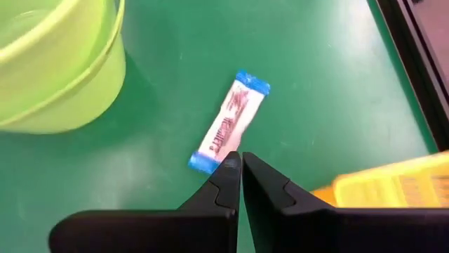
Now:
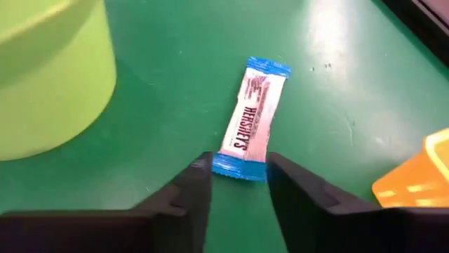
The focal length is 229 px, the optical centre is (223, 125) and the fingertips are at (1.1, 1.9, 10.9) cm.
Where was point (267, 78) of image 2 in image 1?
[248, 93]
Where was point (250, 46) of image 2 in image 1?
[245, 58]
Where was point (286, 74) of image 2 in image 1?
[266, 91]
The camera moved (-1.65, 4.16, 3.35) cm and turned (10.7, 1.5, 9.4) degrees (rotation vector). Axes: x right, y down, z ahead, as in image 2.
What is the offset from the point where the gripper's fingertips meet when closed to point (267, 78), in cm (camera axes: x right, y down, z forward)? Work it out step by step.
In image 1: (248, 93)
Lens distortion: small
Without the rotation = (248, 93) rotated by (-10.7, -1.5, -9.4) degrees = (240, 133)
Shift in y = 133 - 78 = 55 px
Pixels from centre = 133 - 125 = 8 px
Depth = (focal length · move down - pixels from centre · move ahead) / shift = (229 · 4.16 - 8 · 3.35) / 55 = (952.64 - 26.8) / 55 = 925.84 / 55 = 16.8 cm
Right of the camera = (x - centre x) · depth / focal length = (267 - 223) · 16.8 / 229 = 3.2 cm
Down from the camera = (y - centre y) · depth / focal length = (78 - 125) · 16.8 / 229 = -3.4 cm
Offset = (right, down, depth) - fingertips = (3.2, -3.4, 16.8) - (1.1, 1.9, 10.9) = (2.1, -5.3, 5.9) cm
Between the fingers? no
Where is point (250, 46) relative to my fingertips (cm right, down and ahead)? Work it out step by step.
In image 1: (245, 58)
Lens distortion: small
Without the rotation = (245, 58) rotated by (-10.7, -1.5, -9.4) degrees = (231, 100)
Shift in y = 100 - 46 = 54 px
Pixels from centre = 100 - 125 = -25 px
Depth = (focal length · move down - pixels from centre · move ahead) / shift = (229 · 4.16 - (-25) · 3.35) / 54 = (952.64 - (-83.75)) / 54 = 1036.39 / 54 = 19.2 cm
Right of the camera = (x - centre x) · depth / focal length = (250 - 223) · 19.2 / 229 = 2.3 cm
Down from the camera = (y - centre y) · depth / focal length = (46 - 125) · 19.2 / 229 = -6.6 cm
Offset = (right, down, depth) - fingertips = (2.3, -6.6, 19.2) - (1.1, 1.9, 10.9) = (1.2, -8.5, 8.3) cm
Between the fingers? no
